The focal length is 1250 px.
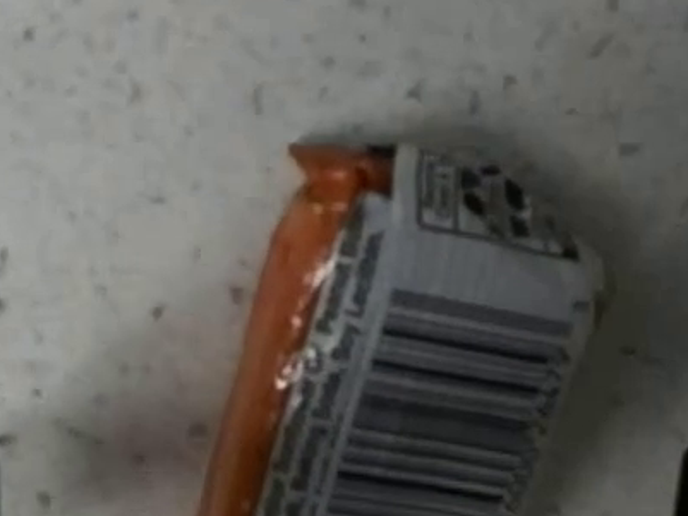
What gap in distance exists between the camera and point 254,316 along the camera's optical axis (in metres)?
0.17

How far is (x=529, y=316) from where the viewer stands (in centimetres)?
16.0

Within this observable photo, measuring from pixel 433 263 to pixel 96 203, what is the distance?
0.151 ft

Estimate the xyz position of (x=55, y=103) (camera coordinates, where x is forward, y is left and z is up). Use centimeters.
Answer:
(16.3, 3.8, 2.0)

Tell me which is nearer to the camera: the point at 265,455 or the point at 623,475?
the point at 265,455

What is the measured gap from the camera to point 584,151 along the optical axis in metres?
0.18

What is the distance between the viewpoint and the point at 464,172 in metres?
0.16

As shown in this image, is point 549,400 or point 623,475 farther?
point 623,475

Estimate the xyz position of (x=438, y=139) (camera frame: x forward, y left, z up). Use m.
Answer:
(0.179, -0.012, 0.016)

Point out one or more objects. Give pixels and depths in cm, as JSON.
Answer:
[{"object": "candy bar", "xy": [409, 443], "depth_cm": 15.9}]

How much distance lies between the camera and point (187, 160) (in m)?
0.17

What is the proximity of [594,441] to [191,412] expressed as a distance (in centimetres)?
6.2

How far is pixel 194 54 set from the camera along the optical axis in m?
0.17

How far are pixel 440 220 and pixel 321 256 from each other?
15 millimetres

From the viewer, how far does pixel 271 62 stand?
0.17 metres

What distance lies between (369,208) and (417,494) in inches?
1.46

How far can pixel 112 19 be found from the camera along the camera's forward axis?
6.39 inches

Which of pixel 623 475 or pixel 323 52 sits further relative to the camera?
pixel 623 475
